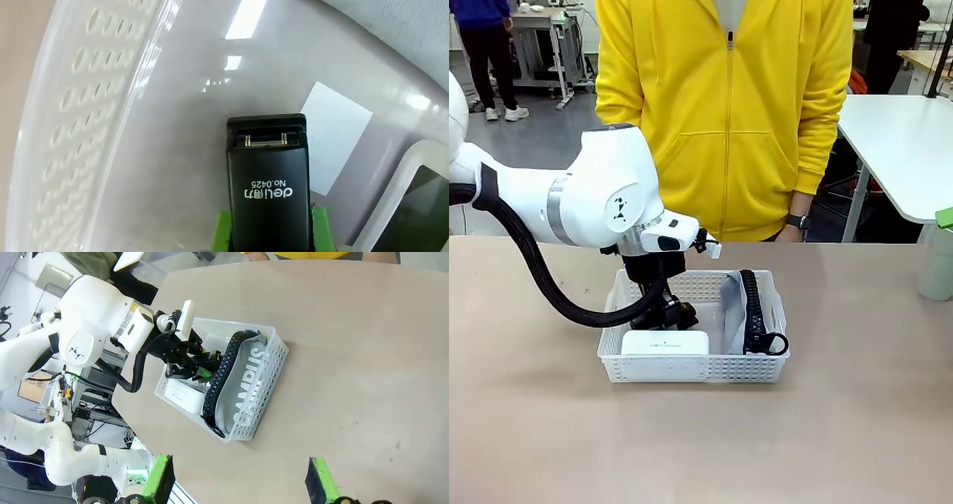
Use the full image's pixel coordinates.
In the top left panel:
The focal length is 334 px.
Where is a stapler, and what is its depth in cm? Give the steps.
Position in the image: (266, 180)
Endpoints: (231, 231), (312, 226)
Span in the image = sqrt((312 - 231)^2 + (231 - 226)^2) = 81 px
Actual span ≈ 2.7 cm
Depth = focal length * actual span / span in the image = 334 * 2.7 / 81 = 11.1 cm
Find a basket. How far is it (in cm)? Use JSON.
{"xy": [92, 136], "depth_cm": 13.4}
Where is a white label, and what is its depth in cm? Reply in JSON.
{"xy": [335, 131], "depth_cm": 16.4}
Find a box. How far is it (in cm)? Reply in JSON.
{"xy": [441, 219], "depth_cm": 12.6}
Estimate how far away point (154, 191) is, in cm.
16.1
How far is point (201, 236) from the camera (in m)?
0.17
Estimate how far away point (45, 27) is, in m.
0.14
